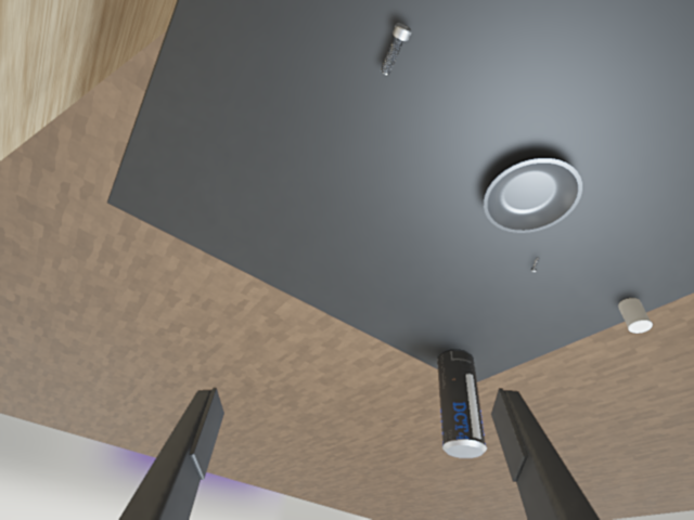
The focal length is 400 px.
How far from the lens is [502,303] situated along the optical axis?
495 mm

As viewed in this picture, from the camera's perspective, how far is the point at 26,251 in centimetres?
183.3

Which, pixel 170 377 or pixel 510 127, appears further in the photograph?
pixel 170 377

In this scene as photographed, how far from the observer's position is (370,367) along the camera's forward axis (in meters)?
2.288

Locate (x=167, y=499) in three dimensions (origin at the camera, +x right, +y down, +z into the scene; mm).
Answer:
(-39, 52, 86)

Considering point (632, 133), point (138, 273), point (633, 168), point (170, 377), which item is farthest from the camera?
point (170, 377)

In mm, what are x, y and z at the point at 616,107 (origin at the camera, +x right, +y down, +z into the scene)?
(211, -119, 312)

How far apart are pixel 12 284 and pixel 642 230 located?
2.589 meters

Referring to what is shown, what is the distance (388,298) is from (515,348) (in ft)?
0.674

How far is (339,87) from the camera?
32.1cm

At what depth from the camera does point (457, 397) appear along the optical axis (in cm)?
52.4

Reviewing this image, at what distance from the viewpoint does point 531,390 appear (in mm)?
2295

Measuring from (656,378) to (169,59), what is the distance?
8.545ft

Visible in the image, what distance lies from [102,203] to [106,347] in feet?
4.077

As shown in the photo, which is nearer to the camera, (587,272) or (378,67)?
(378,67)

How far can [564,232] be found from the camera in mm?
405

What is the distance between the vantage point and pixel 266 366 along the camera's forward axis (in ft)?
7.878
